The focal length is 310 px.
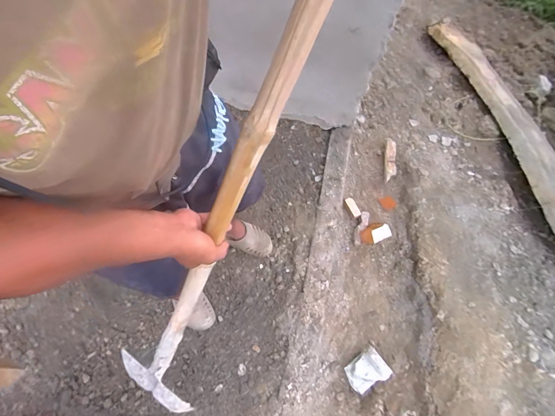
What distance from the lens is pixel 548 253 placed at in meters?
1.20

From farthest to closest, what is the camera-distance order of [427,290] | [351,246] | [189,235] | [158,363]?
1. [351,246]
2. [427,290]
3. [158,363]
4. [189,235]

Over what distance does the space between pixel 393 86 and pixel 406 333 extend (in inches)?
52.34

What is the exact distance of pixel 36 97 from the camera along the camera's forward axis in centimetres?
18.4

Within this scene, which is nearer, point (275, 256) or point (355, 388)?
point (355, 388)

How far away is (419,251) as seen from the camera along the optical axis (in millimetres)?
1277

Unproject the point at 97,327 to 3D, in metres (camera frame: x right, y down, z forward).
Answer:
(-0.660, 0.440, 1.149)

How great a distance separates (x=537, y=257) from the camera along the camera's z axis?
1.19 m

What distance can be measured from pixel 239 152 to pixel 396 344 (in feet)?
3.47

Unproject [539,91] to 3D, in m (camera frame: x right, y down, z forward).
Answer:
(1.412, -0.627, 1.690)

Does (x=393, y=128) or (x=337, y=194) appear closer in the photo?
(x=337, y=194)

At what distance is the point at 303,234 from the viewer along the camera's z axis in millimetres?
1302

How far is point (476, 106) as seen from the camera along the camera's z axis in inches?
64.57

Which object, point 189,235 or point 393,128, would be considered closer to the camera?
point 189,235

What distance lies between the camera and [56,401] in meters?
1.05

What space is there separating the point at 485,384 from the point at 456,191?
76.4cm

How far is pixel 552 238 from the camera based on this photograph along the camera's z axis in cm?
122.0

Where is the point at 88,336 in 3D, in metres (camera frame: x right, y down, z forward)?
(-0.688, 0.469, 1.141)

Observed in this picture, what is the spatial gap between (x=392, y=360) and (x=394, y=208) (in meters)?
0.64

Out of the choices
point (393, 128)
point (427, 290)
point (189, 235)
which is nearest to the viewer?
point (189, 235)

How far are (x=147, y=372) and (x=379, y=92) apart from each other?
168.3cm

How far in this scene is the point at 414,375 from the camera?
42.78 inches

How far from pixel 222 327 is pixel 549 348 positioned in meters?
1.11
